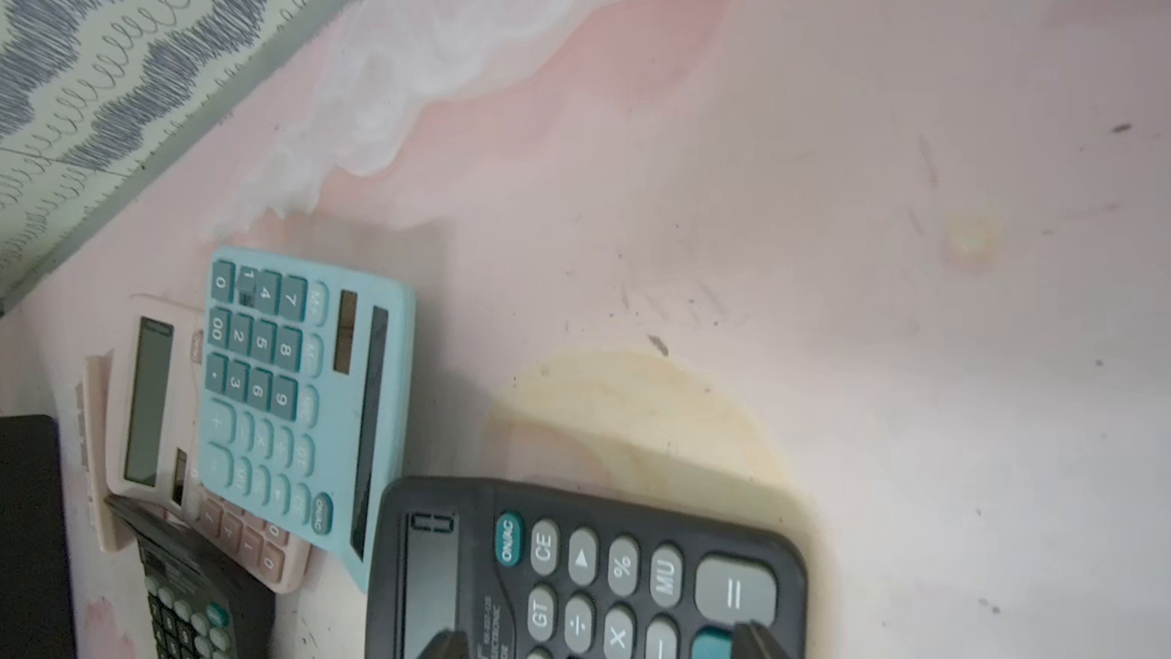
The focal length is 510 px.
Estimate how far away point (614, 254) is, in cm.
17.8
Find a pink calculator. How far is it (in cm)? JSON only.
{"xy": [146, 394], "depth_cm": 29.3}
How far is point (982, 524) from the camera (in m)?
0.13
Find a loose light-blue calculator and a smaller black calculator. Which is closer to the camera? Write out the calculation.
Loose light-blue calculator: at (304, 402), depth ≈ 22.1 cm
Smaller black calculator: at (207, 651), depth ≈ 29.1 cm
Depths: 22.1 < 29.1
Closer to the camera: loose light-blue calculator
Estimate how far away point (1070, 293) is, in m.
0.12
